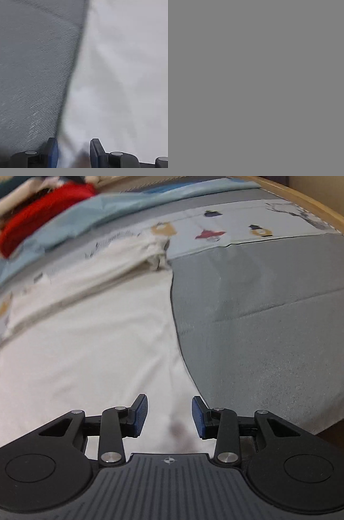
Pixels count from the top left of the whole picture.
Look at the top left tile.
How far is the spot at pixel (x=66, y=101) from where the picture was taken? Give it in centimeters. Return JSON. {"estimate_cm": 19.4}
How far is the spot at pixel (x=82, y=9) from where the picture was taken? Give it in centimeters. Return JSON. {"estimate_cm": 23.5}
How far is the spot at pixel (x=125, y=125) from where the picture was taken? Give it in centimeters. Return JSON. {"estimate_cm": 21.3}
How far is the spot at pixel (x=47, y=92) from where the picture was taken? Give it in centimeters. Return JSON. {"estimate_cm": 19.1}
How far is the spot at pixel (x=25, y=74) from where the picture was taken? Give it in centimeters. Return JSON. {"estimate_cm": 18.7}
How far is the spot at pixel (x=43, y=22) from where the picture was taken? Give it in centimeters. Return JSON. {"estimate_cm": 20.9}
